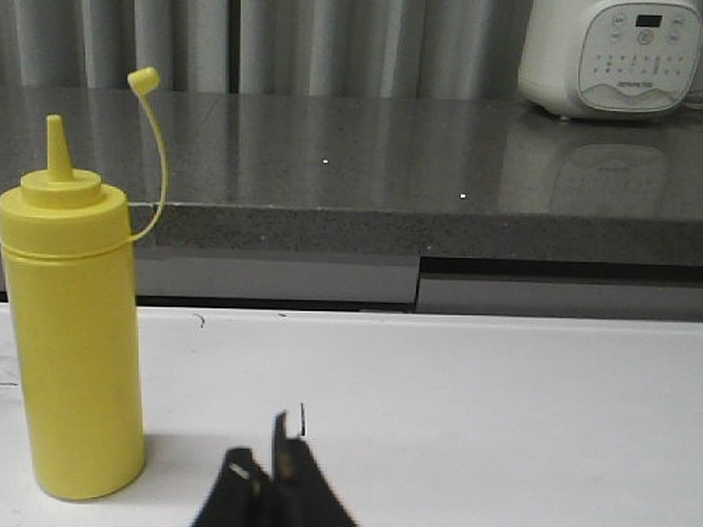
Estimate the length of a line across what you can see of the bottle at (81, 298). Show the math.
Actual size ≈ 20.2 cm
Edges: (59, 117), (106, 494)
Size in pixels = √((106 - 59)² + (494 - 117)²) = 380 px
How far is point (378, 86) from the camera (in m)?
1.044
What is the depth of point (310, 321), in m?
0.591
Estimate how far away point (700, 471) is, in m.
0.416
